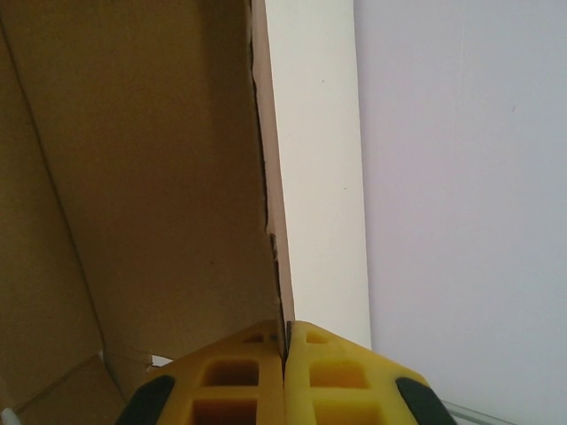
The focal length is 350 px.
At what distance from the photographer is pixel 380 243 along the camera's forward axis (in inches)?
21.26

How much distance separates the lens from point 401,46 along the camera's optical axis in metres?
0.410

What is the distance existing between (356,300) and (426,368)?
0.706 feet

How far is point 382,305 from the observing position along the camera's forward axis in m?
0.592

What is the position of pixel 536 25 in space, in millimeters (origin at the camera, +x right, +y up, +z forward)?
(246, 184, 337)

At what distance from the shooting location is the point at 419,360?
1.982 feet

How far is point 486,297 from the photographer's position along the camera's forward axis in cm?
48.8

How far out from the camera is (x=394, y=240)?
1.722ft

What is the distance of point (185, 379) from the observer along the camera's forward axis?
0.209ft

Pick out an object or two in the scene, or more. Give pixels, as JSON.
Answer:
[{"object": "box", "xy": [151, 177]}]

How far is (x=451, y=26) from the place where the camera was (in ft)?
1.228

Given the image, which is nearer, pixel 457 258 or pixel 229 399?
pixel 229 399

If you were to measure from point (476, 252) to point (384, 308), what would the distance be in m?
0.190

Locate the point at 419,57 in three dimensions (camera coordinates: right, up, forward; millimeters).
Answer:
(157, 181, 403)

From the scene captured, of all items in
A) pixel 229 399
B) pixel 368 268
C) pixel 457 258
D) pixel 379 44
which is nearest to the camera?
pixel 229 399

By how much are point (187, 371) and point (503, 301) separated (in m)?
0.531

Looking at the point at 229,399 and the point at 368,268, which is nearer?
the point at 229,399

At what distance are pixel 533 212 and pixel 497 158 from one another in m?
0.079
